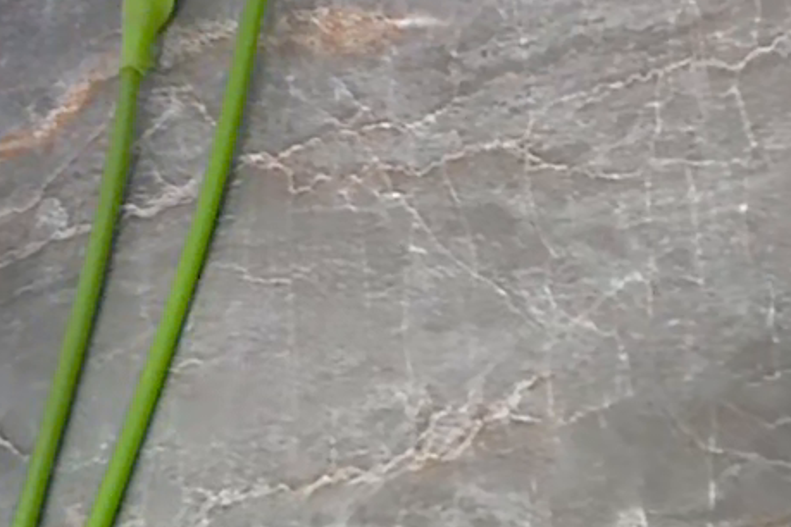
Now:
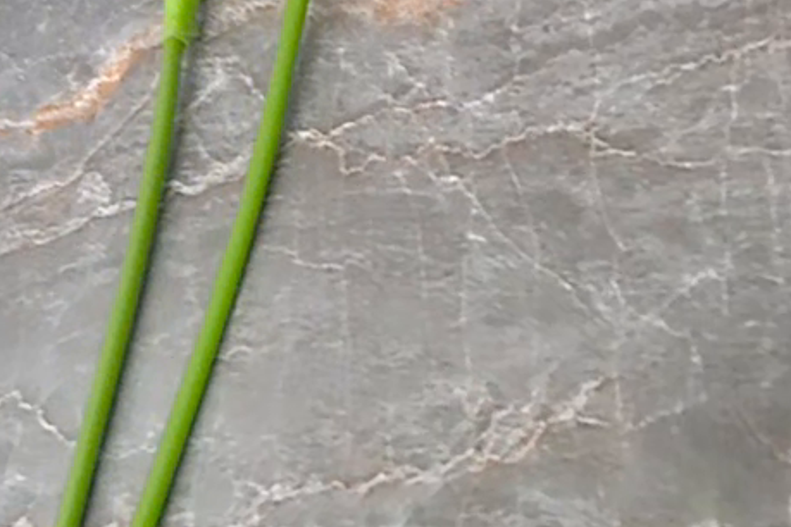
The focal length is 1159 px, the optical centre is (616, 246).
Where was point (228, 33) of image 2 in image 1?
[183, 64]
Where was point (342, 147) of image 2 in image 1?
[290, 168]
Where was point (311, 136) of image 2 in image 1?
[260, 159]
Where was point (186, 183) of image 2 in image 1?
[141, 206]
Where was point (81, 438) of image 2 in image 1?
[36, 452]
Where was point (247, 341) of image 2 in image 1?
[198, 354]
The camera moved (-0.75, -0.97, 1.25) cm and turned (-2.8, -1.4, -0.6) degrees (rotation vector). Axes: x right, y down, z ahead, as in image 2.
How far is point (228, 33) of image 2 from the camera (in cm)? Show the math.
Same point in image 1: (183, 64)
Lens distortion: small, but non-square pixels can throw off triangulation
Estimated depth ≈ 26.2 cm
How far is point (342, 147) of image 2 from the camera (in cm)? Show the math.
Same point in image 1: (290, 168)
Lens distortion: small
Without the rotation = (290, 168) rotated by (2.8, 1.4, 0.6) degrees = (320, 108)
Parallax in y = 108 − 147 = -39 px
Pixels from centre = 108 − 246 = -138 px
Depth = (focal length × move down − pixels from centre × move ahead) ÷ parallax = (1159 × (-0.97) − (-138) × 1.25) ÷ (-39) = (-1124.23 − (-172.5)) ÷ (-39) = -951.73 ÷ (-39) = 24.4 cm
